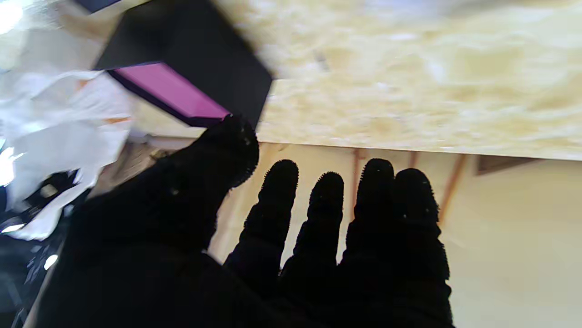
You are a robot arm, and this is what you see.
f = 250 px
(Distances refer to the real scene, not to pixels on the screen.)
The segment joining point 567,252 and point 404,60 has a length of 27.6 centimeters.
The segment joining point 576,142 and point 426,55 has a length of 20.9 centimeters.
The segment joining point 521,175 and point 338,55 has a length of 29.8 centimeters.
